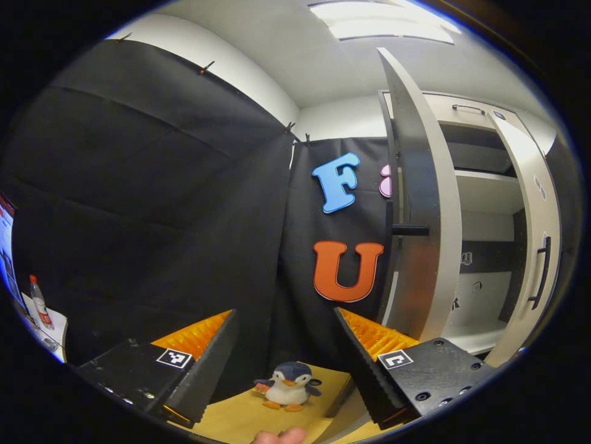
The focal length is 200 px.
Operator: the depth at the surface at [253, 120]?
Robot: approximately 82.4 cm
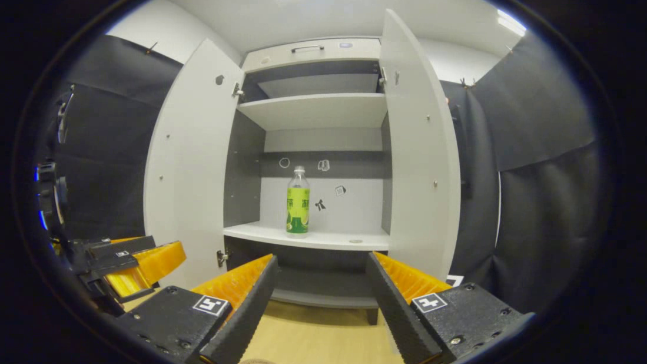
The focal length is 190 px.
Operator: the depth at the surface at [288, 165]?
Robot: approximately 75.6 cm
